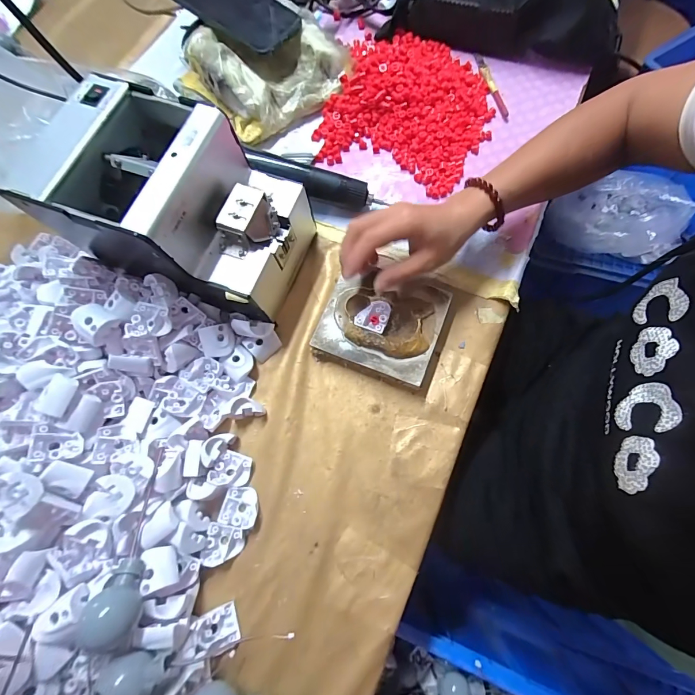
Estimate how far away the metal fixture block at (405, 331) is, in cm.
37.2
